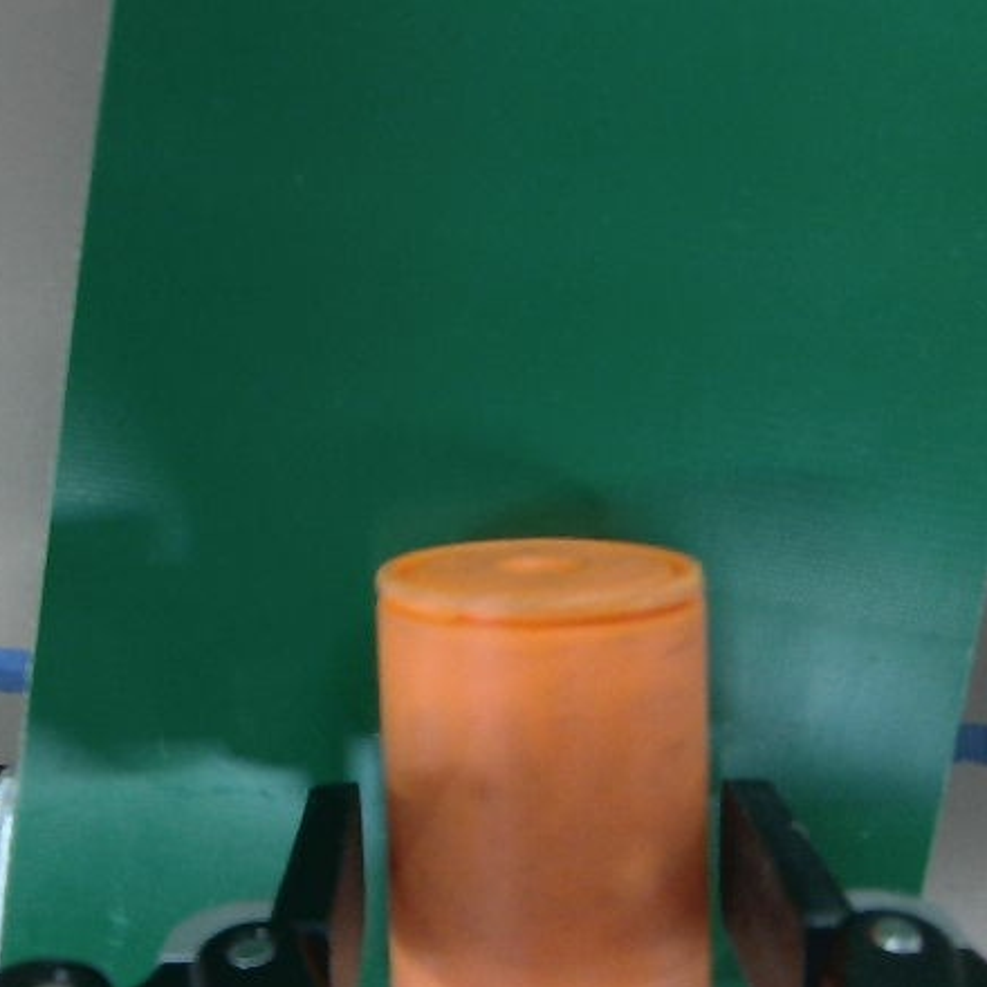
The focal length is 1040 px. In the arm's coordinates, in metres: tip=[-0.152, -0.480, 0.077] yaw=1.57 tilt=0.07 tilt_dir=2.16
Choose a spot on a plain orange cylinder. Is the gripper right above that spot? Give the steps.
Plain orange cylinder: pixel (543, 662)
Going straight down, the gripper lands at: (537, 839)
Gap right in the picture ≈ -0.002 m
Gap up in the picture ≈ 0.035 m
Picture right, in the arm's axes = (cos(yaw), sin(yaw)) = (cos(1.57), sin(1.57)) = (0.001, 1.000)
Picture up, in the arm's axes = (-sin(yaw), cos(yaw)) = (-1.000, 0.001)
Move = gap right · picture right + gap up · picture up = -0.002 · (0.001, 1.000) + 0.035 · (-1.000, 0.001) = (-0.035, -0.002) m
New position = tip + move = (-0.152, -0.480) + (-0.035, -0.002) = (-0.187, -0.482) m
Distance to move = √((-0.035)² + (-0.002)²) = 0.035 m
Lined up (within 0.02 m)? 0.035 ≥ 0.02, so no
